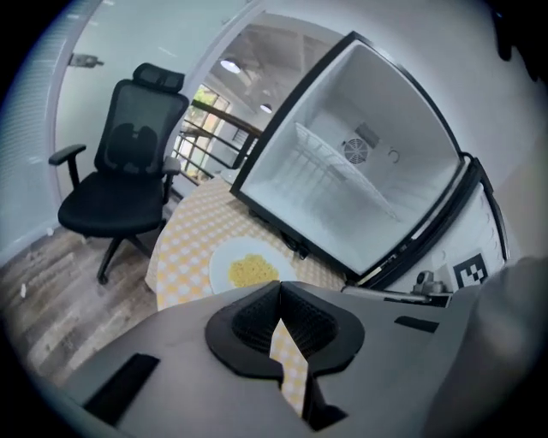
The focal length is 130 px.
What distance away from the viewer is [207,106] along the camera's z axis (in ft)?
2.92

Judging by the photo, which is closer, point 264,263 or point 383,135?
point 264,263

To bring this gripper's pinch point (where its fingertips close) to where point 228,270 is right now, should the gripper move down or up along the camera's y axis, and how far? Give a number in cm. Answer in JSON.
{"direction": "down", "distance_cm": 2.6}

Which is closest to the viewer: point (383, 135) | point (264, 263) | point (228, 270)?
point (228, 270)

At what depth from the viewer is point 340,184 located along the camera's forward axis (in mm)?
414

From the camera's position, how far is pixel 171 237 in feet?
0.53

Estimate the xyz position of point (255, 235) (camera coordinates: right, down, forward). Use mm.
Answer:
(-45, 39, 277)

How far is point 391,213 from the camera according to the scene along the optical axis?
27.2 cm

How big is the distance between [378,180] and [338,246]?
0.929 ft

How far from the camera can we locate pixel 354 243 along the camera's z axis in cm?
37.5

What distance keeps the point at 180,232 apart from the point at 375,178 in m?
0.56

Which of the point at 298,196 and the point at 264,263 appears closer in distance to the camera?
the point at 264,263

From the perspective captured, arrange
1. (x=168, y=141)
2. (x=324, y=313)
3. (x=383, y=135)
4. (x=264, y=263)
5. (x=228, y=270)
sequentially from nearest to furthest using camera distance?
(x=324, y=313)
(x=228, y=270)
(x=264, y=263)
(x=383, y=135)
(x=168, y=141)

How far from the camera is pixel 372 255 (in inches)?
11.51

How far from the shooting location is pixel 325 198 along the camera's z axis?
441 millimetres

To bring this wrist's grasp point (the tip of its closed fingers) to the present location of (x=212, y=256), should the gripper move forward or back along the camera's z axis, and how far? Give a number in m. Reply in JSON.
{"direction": "forward", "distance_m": 0.072}

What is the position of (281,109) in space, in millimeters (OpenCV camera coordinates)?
(9, -196, 193)

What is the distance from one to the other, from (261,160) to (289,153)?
0.675 feet

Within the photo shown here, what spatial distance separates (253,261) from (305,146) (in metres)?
0.38

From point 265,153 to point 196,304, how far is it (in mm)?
243

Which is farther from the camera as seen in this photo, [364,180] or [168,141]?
[168,141]

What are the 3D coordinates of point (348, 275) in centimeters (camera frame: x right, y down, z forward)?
(19.4, 15.7, 30.3)

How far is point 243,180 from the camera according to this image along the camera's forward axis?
0.26 m

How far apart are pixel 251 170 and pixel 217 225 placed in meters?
0.13

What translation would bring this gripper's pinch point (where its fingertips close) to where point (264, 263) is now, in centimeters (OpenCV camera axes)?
(-3.0, 3.1, 11.6)

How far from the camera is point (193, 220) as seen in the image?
212 mm

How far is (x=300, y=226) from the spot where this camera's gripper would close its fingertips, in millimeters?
192
